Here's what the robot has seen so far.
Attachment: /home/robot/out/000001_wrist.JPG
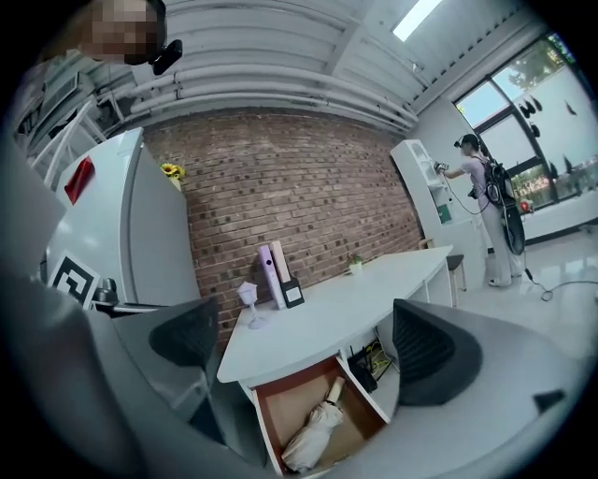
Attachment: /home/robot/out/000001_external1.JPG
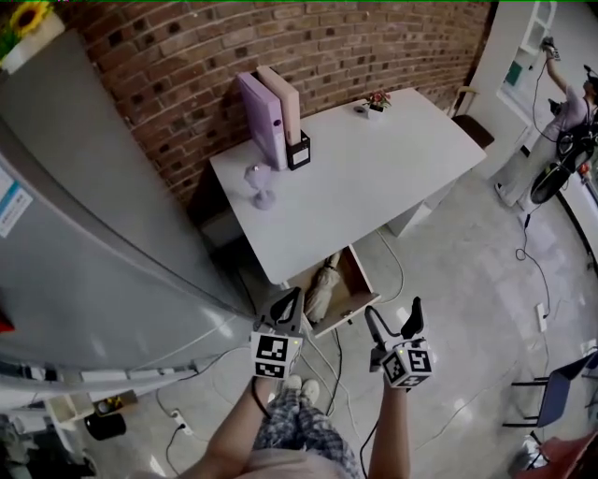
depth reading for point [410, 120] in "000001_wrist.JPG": 172.5 cm.
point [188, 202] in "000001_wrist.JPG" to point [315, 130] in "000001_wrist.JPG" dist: 142.1 cm.
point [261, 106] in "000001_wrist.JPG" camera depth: 122.0 cm.
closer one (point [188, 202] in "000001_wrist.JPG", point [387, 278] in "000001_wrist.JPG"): Point [387, 278] in "000001_wrist.JPG".
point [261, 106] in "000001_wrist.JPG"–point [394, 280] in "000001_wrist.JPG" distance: 197.4 cm.
